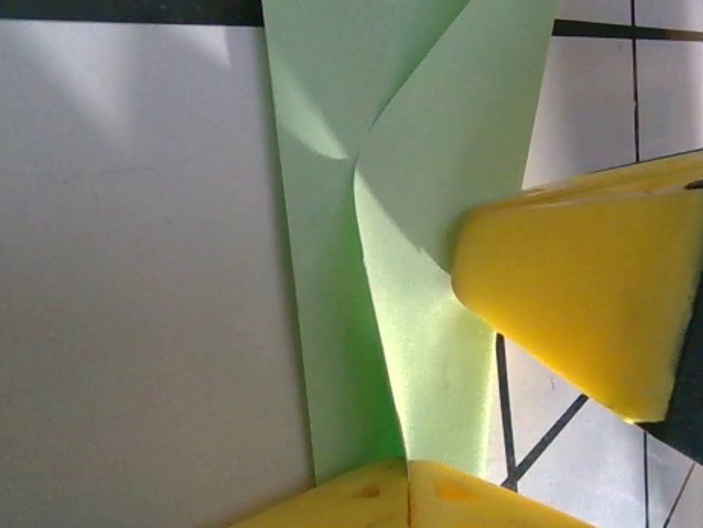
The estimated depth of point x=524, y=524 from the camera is 6.9 cm.
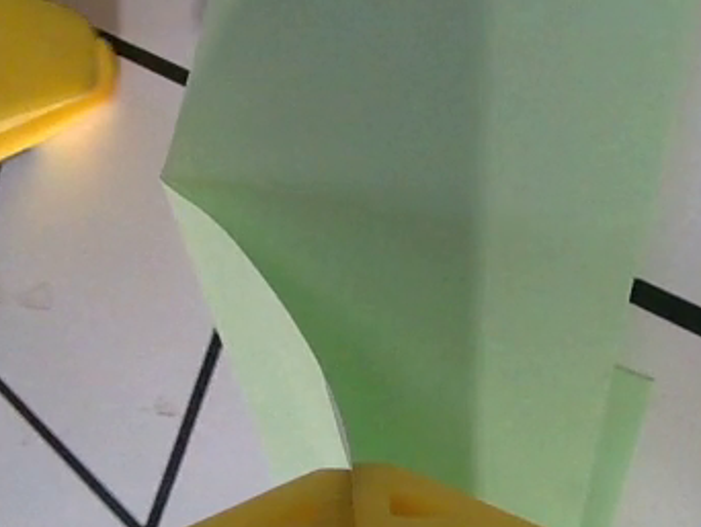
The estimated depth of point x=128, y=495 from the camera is 19.3 cm.
